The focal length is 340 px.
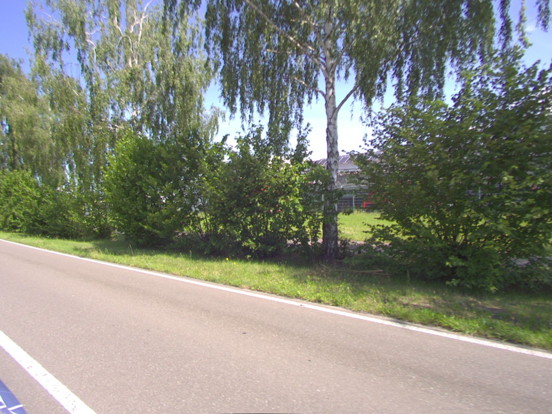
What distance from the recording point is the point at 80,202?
16.1 m

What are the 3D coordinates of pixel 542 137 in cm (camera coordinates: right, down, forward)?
(395, -100, 530)

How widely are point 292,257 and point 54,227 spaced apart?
14.1 metres

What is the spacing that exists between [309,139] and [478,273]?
4850 millimetres

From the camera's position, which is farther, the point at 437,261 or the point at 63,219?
the point at 63,219

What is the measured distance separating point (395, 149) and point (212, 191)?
4988 millimetres

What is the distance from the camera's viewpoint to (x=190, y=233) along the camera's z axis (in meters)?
12.0

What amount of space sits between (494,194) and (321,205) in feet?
12.2

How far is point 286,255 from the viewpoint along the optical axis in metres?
10.2

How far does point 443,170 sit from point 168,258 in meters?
7.48

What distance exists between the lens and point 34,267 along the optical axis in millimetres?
8847

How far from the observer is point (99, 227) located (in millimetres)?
16346

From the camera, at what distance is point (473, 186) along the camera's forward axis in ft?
20.3

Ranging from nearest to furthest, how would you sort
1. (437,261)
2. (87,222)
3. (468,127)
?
(468,127) < (437,261) < (87,222)

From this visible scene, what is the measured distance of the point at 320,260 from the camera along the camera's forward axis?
9.17m

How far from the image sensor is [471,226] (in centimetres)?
621

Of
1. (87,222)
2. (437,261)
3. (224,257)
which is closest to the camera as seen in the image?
(437,261)

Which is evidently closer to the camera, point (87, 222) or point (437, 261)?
point (437, 261)

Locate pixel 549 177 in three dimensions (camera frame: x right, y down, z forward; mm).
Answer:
(3800, -401, 4962)

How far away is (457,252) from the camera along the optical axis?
21.1 ft

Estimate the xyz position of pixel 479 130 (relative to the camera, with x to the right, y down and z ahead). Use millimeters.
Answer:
(3192, -1159, 5552)

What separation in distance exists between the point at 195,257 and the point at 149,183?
2.85 m

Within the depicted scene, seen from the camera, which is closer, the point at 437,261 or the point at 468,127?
the point at 468,127
